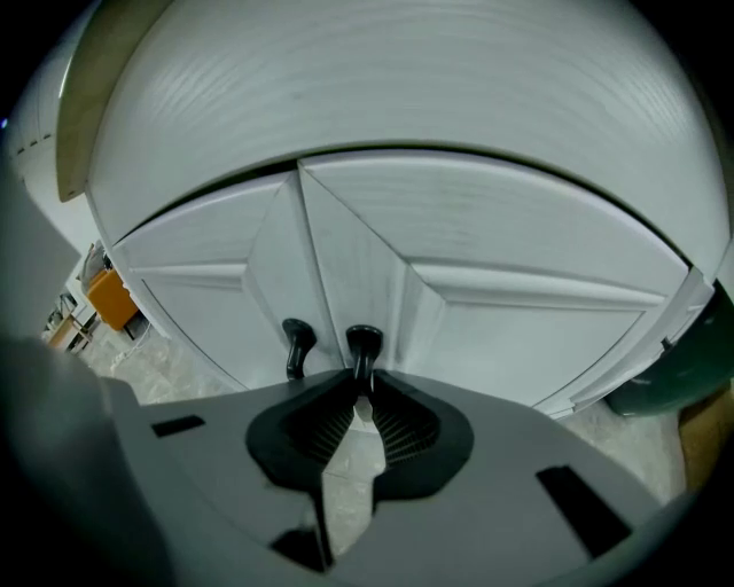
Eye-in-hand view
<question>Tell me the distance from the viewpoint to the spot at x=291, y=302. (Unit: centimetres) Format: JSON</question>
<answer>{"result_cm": 8.2}</answer>
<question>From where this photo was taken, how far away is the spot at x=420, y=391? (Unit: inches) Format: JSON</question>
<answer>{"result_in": 3.0}</answer>
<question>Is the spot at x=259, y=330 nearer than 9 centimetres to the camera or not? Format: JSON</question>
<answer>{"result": false}</answer>
